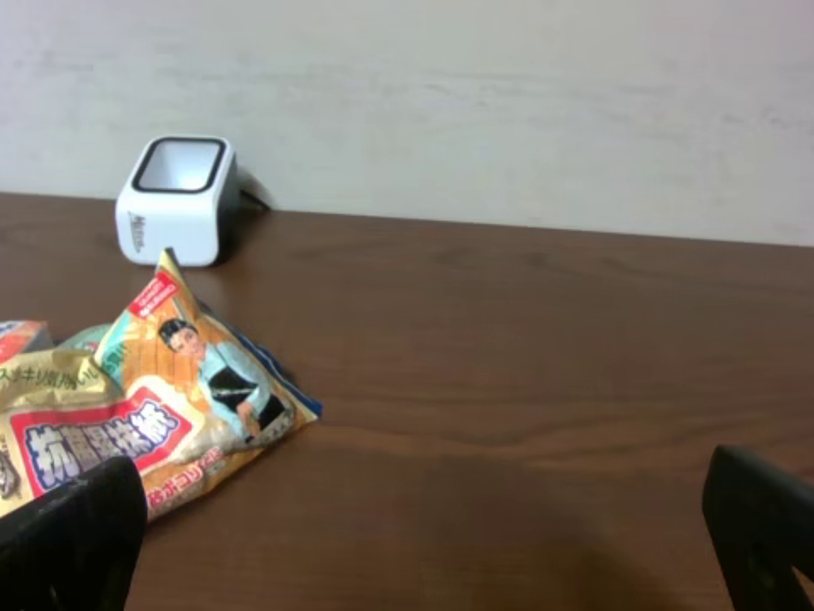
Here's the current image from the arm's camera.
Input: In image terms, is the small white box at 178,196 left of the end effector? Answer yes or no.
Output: Yes.
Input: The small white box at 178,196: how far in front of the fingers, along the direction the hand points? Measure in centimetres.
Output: Roughly 39.0 centimetres.
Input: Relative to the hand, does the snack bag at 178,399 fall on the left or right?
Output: Left.
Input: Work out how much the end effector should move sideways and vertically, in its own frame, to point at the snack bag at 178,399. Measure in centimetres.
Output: 12.1 centimetres to the left, then 9.0 centimetres down.
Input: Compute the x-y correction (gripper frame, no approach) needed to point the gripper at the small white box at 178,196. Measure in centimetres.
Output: 20.3 centimetres to the left, then 4.0 centimetres down.
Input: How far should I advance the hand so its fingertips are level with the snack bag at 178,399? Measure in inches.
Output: Roughly 6.4 inches.
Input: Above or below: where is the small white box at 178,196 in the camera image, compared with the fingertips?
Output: Above.
